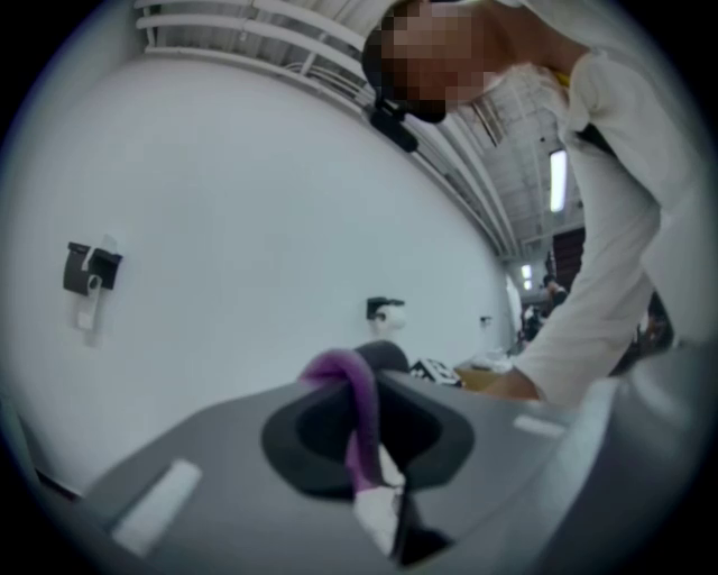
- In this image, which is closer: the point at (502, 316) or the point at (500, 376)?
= point at (500, 376)
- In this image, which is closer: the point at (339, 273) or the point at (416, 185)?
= point at (339, 273)
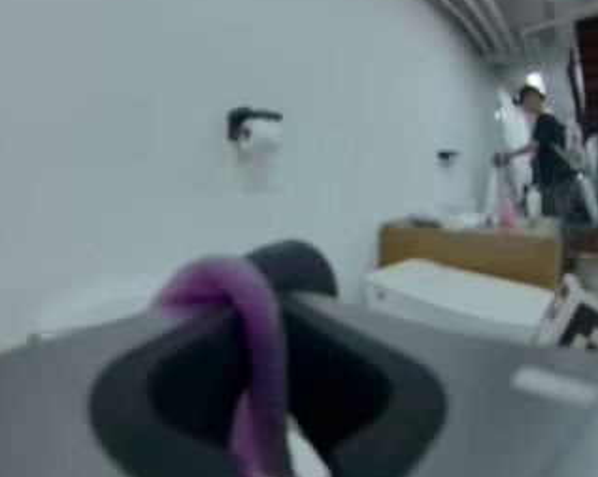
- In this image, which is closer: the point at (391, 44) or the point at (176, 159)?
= point at (176, 159)
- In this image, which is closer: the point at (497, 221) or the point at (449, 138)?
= point at (497, 221)
